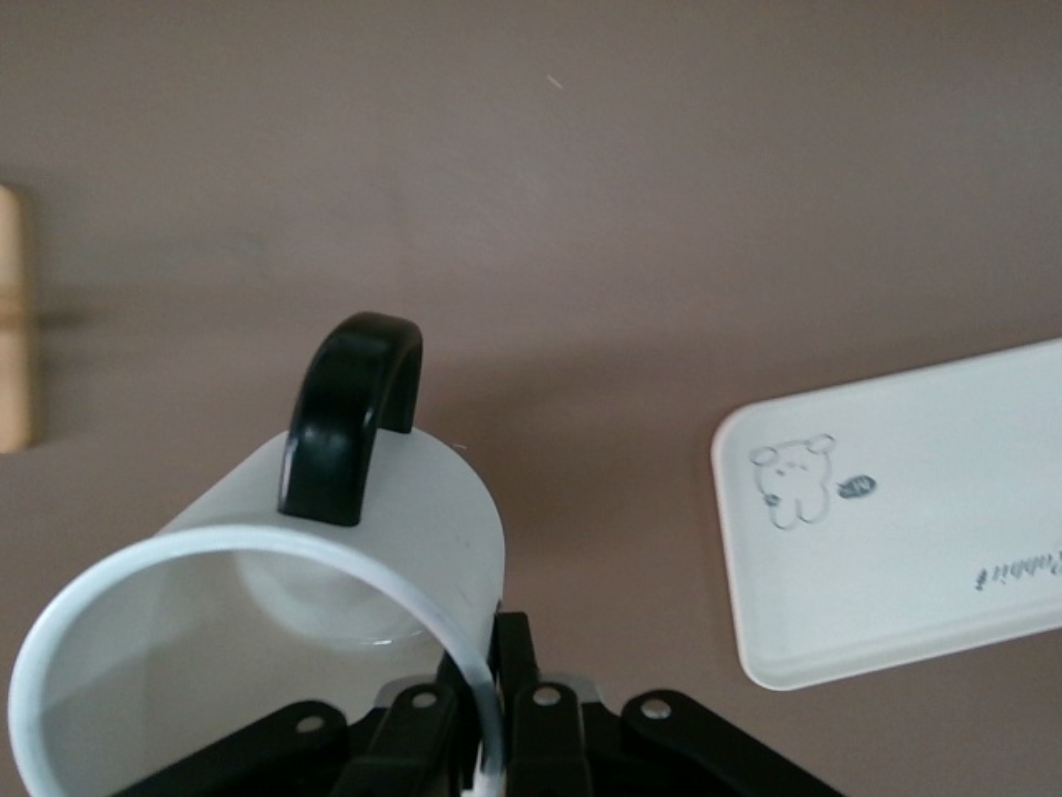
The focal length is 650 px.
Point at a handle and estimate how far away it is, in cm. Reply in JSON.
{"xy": [362, 377], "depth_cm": 12.9}
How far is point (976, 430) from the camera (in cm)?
45.2
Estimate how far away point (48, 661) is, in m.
0.124
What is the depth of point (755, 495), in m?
0.445
